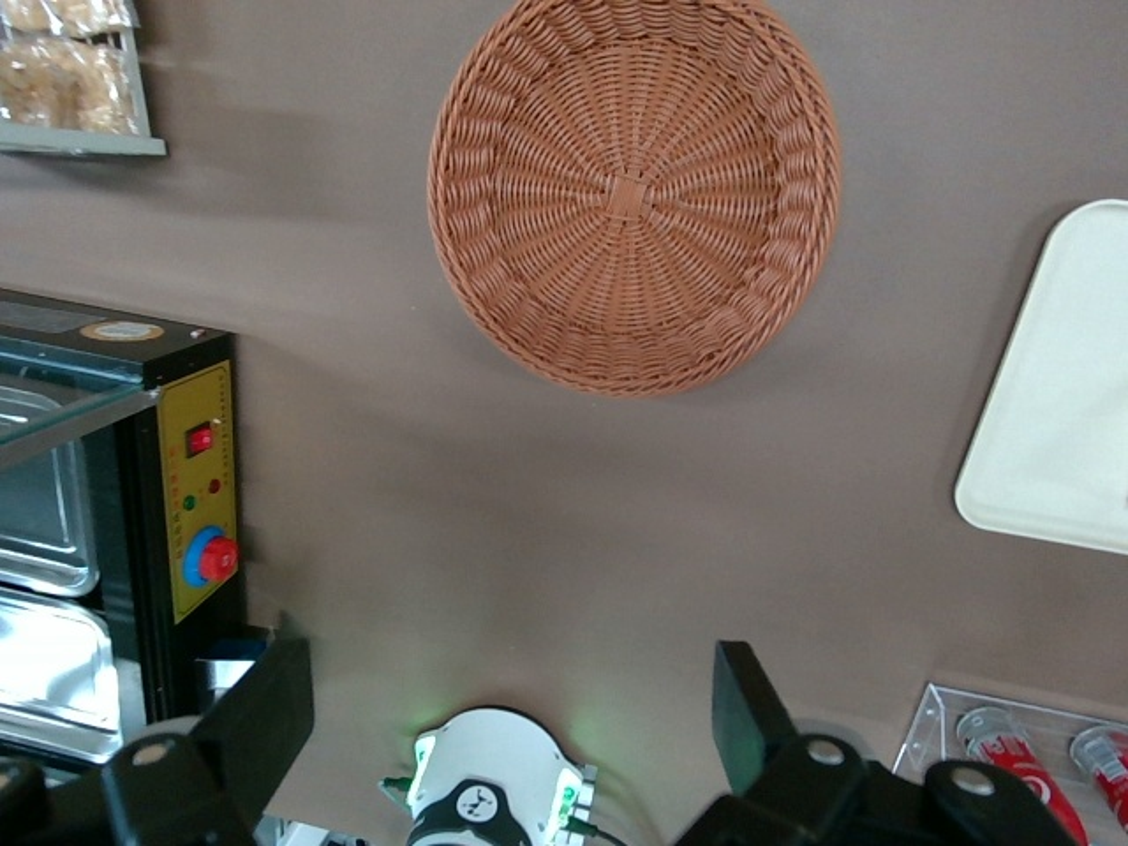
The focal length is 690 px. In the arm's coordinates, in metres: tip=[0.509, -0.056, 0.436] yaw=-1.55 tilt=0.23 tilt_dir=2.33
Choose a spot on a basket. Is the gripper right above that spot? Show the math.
Basket: at (631, 185)
Where the gripper would land: (639, 334)
Offset right in the image ≈ -0.009 m
Offset up in the image ≈ 0.114 m
Image right, in the arm's axes = (cos(yaw), sin(yaw)) = (cos(-1.55), sin(-1.55)) = (0.021, -1.000)
Image up, in the arm's axes = (-sin(yaw), cos(yaw)) = (1.000, 0.021)
Move = offset right * image right + offset up * image up = -0.009 * (0.021, -1.000) + 0.114 * (1.000, 0.021) = (0.114, 0.011) m
Goal = tip + move = (0.509, -0.056) + (0.114, 0.011) = (0.623, -0.045) m
Length of the move = sqrt(0.114^2 + 0.011^2) = 0.115 m
Lined up (within 0.02 m)? 0.115 >= 0.02, so no
